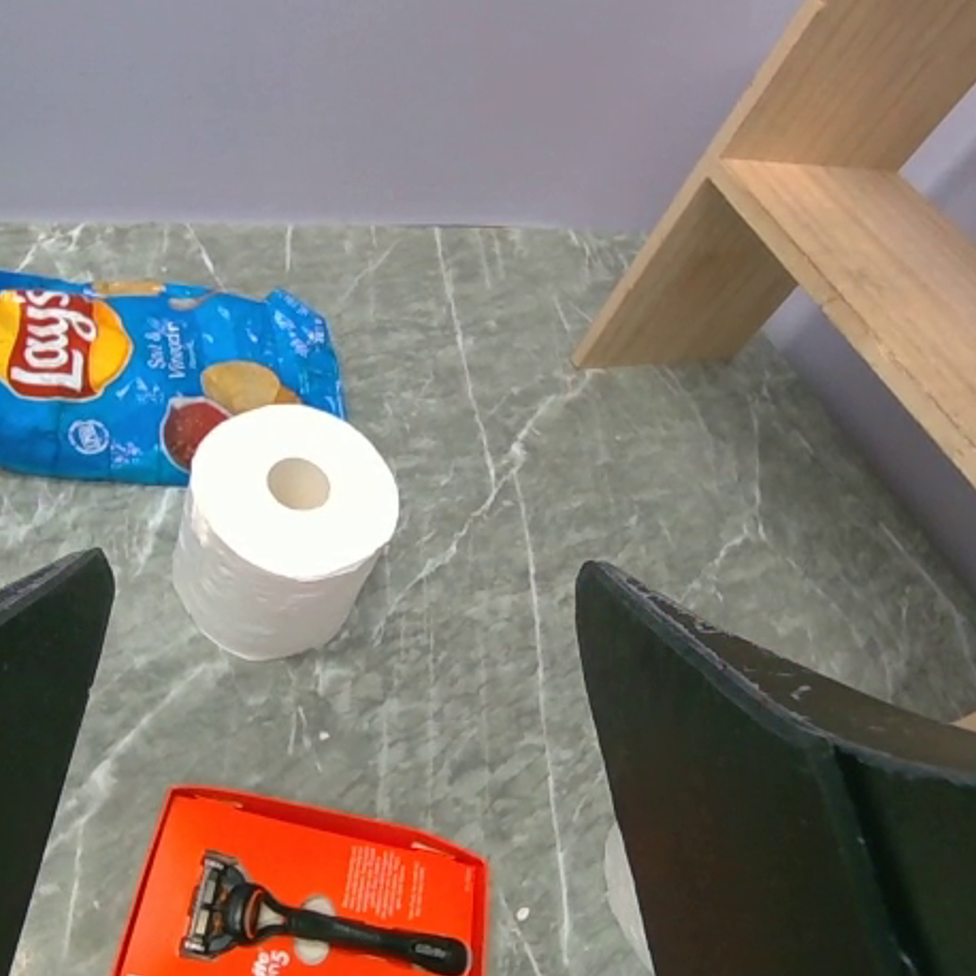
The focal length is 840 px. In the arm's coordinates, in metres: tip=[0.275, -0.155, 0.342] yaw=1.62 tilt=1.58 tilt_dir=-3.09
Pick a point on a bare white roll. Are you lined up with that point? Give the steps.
Bare white roll: pixel (293, 499)
Where the gripper would land if it went straight down: (159, 939)
Error right in the image ≈ 0.029 m
Error up in the image ≈ 0.205 m
Image right, in the arm's axes = (cos(yaw), sin(yaw)) = (cos(1.62), sin(1.62)) = (-0.049, 0.999)
Image up, in the arm's axes = (-sin(yaw), cos(yaw)) = (-0.999, -0.049)
Move = error right × image right + error up × image up = 0.029 × (-0.049, 0.999) + 0.205 × (-0.999, -0.049) = (-0.206, 0.019) m
New position = tip + move = (0.275, -0.155) + (-0.206, 0.019) = (0.069, -0.136) m
Distance to move = √((-0.206)² + 0.019²) = 0.207 m
Lined up (within 0.02 m)? 0.207 ≥ 0.02, so no
